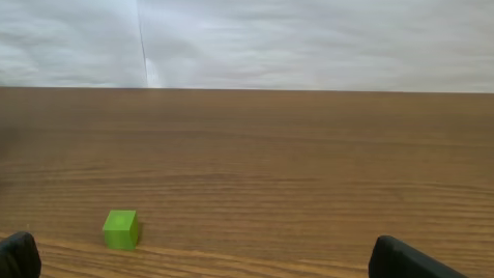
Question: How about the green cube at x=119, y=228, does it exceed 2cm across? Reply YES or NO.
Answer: YES

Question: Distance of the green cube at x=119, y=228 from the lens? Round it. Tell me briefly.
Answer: The depth of the green cube at x=119, y=228 is 32cm.

